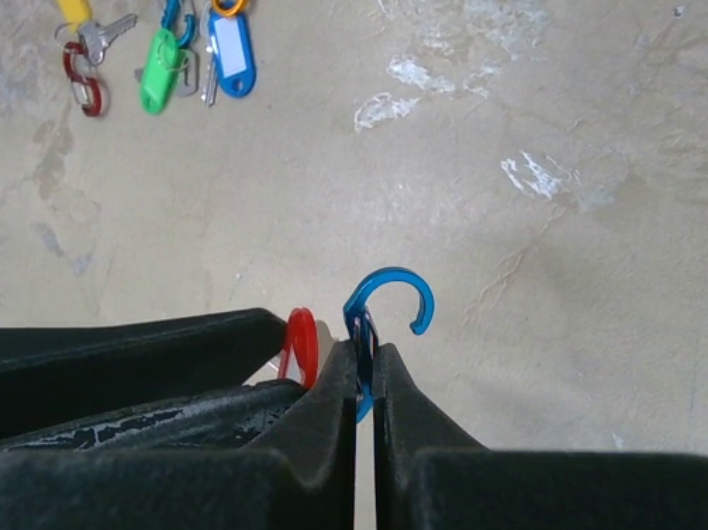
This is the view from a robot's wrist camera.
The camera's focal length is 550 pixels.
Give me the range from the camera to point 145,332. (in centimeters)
Roughly 12.7 centimeters.
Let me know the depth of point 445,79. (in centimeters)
Around 23.5 centimeters.
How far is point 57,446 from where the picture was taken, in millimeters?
Depth: 102 millimeters.
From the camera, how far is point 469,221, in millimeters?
Around 233 millimeters.
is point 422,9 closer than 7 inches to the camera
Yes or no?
No
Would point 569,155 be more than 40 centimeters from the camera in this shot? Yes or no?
No
